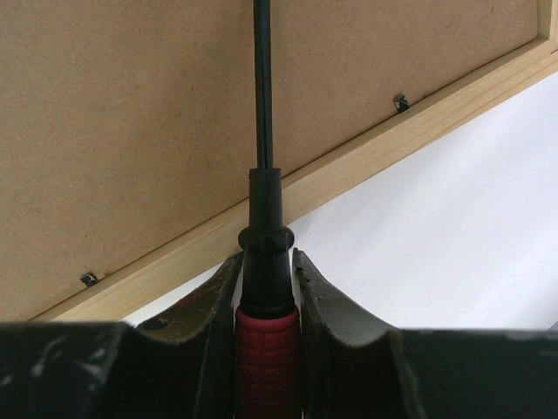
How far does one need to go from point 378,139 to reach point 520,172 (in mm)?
107

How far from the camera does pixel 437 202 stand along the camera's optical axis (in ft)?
0.621

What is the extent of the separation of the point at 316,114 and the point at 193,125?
0.050 metres

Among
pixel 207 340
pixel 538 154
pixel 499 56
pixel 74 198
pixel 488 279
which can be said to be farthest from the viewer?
pixel 488 279

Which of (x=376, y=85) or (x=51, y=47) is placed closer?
(x=51, y=47)

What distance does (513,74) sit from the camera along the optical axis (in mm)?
155

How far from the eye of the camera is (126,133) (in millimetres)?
121

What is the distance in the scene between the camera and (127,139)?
0.122 m

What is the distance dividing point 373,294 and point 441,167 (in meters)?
0.083

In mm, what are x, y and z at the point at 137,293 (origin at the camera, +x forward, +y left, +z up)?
(147, 60, -32)

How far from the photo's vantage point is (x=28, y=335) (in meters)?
0.035

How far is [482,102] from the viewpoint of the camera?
156mm

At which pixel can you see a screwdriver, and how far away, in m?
(263, 301), 0.097 m

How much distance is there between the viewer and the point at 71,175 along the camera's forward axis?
12.2 cm

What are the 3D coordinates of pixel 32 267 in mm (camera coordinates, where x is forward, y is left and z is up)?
(135, 96, -19)

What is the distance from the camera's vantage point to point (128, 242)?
0.464ft

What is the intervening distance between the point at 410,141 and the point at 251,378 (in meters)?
0.118

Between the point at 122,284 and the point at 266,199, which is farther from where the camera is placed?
the point at 122,284
